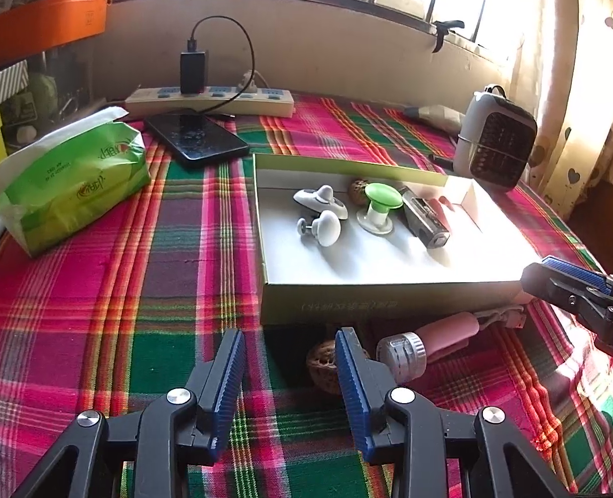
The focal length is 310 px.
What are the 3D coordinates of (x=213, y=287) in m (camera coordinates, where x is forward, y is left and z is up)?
(0.189, 0.059, -0.024)

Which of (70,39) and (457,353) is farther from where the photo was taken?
(70,39)

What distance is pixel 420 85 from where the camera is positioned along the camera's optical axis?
595 mm

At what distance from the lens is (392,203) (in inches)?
9.45

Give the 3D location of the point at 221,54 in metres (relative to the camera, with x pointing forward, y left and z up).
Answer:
(0.481, 0.154, 0.365)

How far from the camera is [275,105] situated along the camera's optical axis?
1.373 feet

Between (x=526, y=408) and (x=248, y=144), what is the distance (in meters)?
0.371

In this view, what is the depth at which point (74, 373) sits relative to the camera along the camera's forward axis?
12.4cm

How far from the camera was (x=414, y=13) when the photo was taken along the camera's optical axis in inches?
19.62

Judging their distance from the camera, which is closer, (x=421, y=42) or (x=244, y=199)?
(x=244, y=199)

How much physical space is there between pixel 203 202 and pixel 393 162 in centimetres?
25.1

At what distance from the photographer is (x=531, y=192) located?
18.19 inches

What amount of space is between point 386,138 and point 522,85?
39.3 cm

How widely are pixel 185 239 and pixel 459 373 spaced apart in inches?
8.34

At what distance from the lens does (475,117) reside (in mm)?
332

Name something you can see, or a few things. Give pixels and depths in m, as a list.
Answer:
- walnut (323, 368): 0.140 m
- tray (384, 303): 0.176 m
- silver cap (401, 355): 0.148 m

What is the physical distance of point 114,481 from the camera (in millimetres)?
51

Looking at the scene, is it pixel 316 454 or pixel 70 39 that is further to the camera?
pixel 70 39
